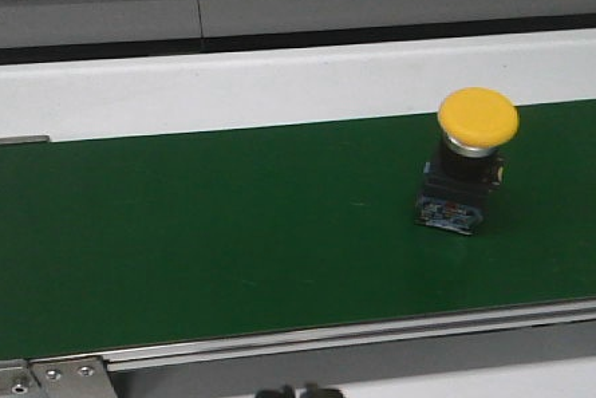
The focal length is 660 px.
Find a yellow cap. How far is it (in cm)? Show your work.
Pixel: (476, 114)
Opposite edges: (438, 117), (517, 117)
Span in the image = 517 - 438 = 79 px
Actual span: about 3.6 cm
Depth = focal length * actual span / span in the image = 660 * 3.6 / 79 = 30.1 cm
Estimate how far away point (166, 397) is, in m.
0.385
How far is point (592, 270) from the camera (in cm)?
35.3
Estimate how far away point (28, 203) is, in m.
0.374
